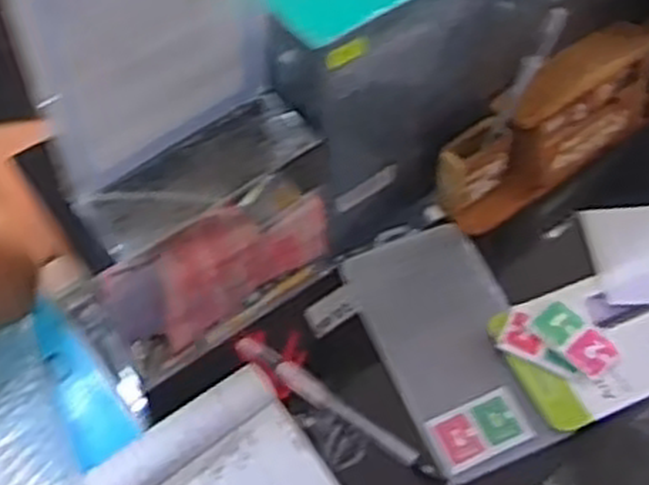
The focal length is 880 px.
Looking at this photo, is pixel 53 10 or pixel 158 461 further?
pixel 158 461

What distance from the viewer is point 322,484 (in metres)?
0.509

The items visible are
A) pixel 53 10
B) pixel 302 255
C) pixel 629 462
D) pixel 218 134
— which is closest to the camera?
pixel 53 10

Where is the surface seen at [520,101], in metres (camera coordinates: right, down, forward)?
(0.128, -0.092, 0.568)

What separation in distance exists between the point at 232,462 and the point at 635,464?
0.366 m

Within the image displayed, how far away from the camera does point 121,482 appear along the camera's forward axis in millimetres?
499

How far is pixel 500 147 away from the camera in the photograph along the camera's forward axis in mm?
586

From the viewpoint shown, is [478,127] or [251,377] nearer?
[251,377]

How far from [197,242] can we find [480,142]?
0.204 meters

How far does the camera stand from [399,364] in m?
0.564

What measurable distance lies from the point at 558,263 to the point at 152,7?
34.3cm

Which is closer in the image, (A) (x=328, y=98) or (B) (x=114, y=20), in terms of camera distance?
(B) (x=114, y=20)

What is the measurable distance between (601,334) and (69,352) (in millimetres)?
336

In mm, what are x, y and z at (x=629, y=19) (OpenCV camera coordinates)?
(237, -173, 665)

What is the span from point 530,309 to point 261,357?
6.86 inches

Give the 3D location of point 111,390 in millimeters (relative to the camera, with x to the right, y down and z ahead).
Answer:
(-133, 92, 567)

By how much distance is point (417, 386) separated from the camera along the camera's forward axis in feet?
1.829

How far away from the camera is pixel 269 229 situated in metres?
0.543

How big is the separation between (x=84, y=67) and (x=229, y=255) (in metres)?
0.153

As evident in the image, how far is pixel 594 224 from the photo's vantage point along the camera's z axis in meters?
0.604

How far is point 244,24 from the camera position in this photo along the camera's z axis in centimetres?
46.0

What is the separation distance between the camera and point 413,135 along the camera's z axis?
59.7 cm

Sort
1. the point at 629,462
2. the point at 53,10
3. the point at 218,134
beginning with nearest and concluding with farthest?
the point at 53,10 < the point at 218,134 < the point at 629,462
